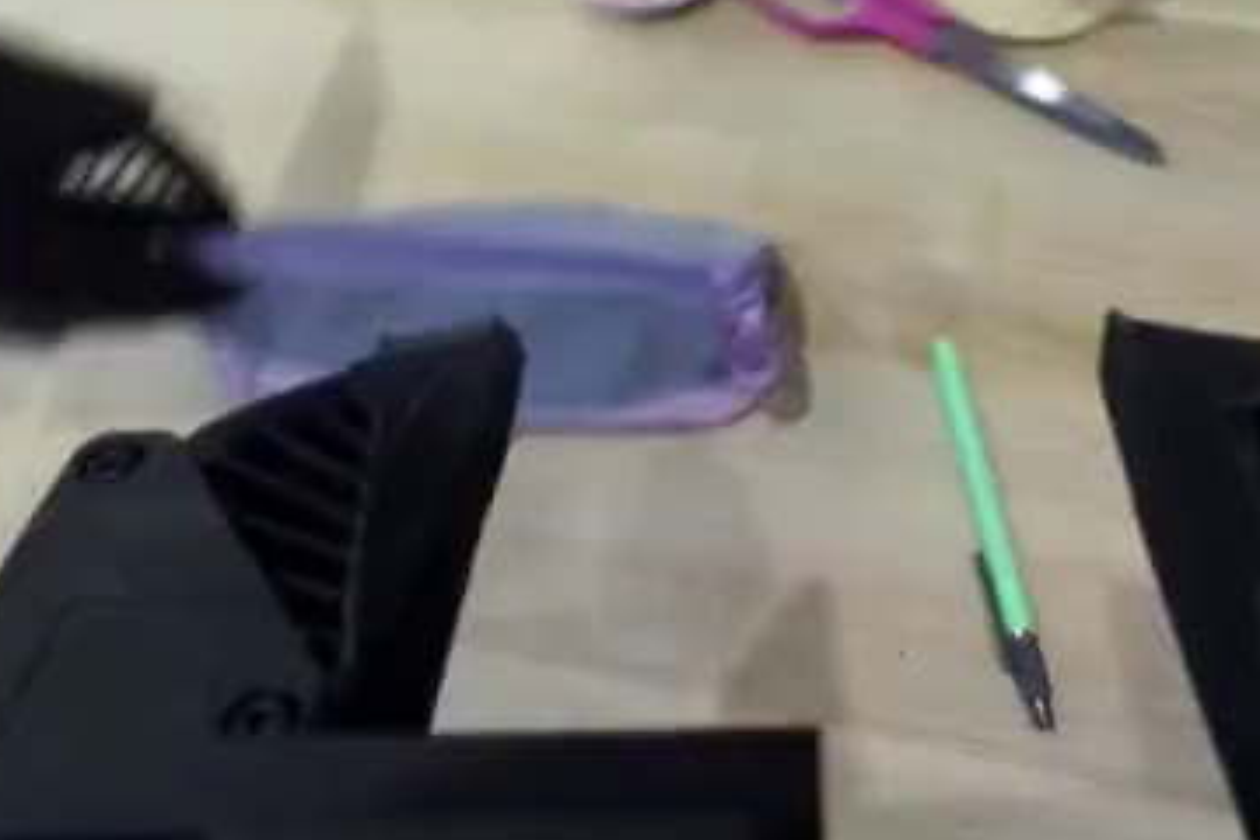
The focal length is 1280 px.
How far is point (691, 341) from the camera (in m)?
0.444
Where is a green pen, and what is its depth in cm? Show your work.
Position in the image: (988, 516)
Opposite edges: (939, 337), (1041, 730)
Size in the image = sqrt((1041 - 939)^2 + (730 - 337)^2) = 406 px
Physical size: about 14.6 cm
Distance = focal length * physical size / size in the image = 1280 * 14.6 / 406 = 46.0 cm
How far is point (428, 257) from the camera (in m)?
0.415
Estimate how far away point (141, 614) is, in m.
0.119
